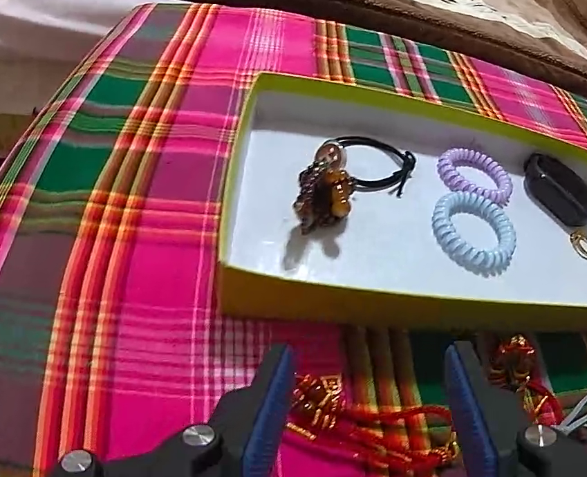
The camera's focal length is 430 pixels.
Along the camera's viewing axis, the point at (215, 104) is 27.4 cm out.
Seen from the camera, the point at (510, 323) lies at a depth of 18.3 cm.
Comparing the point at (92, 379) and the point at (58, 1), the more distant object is the point at (58, 1).
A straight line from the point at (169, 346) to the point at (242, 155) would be 11.1 cm long.
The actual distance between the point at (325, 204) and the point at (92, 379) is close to 13.3 cm.
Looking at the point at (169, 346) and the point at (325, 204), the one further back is the point at (325, 204).
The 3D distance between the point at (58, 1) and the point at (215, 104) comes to 37.1 cm.
